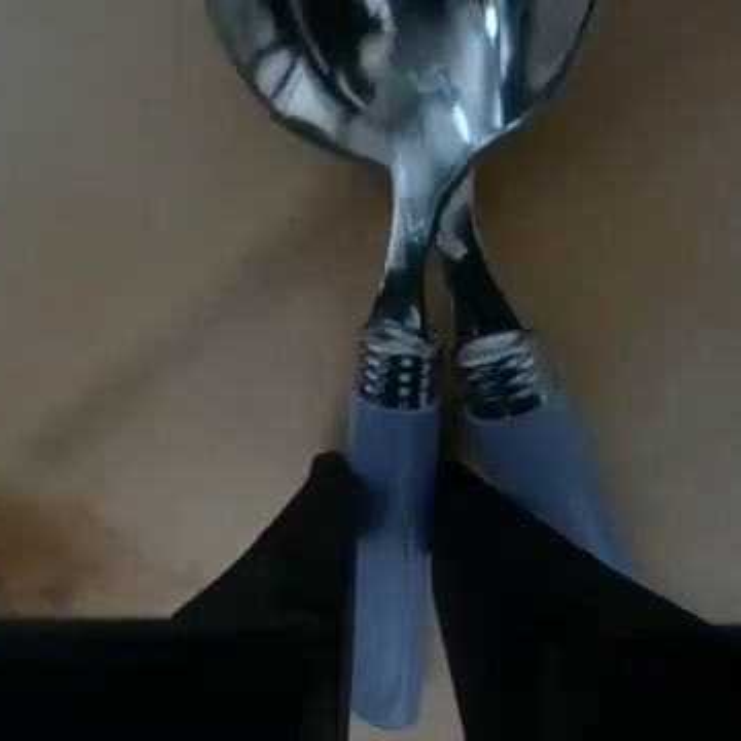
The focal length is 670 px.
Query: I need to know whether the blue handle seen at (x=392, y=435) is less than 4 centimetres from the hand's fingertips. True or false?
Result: True
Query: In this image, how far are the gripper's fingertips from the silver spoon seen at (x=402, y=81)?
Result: 6.4 centimetres
